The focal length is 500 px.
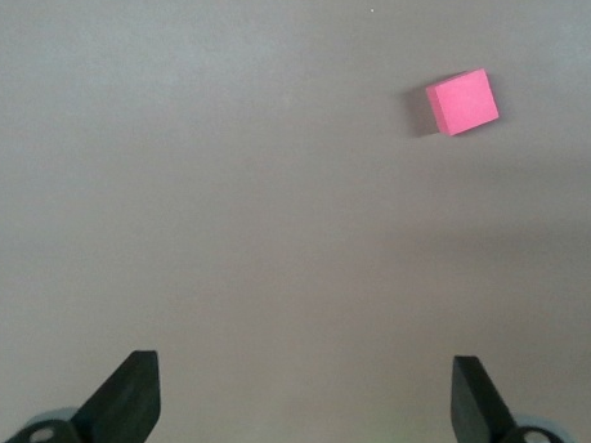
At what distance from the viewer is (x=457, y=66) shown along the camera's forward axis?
1.923 ft

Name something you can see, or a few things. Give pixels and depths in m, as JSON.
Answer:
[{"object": "pink cube", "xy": [462, 103], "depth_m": 0.543}]

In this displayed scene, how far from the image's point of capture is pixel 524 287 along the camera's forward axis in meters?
0.647

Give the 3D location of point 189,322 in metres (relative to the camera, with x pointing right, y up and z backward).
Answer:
(-0.142, -0.137, -0.701)

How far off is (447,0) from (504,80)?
11.9cm

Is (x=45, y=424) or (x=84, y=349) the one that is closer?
(x=45, y=424)

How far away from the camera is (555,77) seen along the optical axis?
0.579 metres

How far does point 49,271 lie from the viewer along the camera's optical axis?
0.700m

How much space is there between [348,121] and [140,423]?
51.5cm

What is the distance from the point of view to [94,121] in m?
0.645

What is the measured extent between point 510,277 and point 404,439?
27.9cm

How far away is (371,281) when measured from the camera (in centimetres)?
66.4

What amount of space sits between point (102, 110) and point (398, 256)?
422 millimetres

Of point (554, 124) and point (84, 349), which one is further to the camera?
point (84, 349)

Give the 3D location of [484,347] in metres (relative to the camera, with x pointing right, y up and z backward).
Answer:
(0.260, -0.172, -0.673)

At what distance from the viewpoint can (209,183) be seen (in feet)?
2.136

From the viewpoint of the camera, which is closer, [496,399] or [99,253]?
[496,399]

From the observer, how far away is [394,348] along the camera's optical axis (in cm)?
68.4
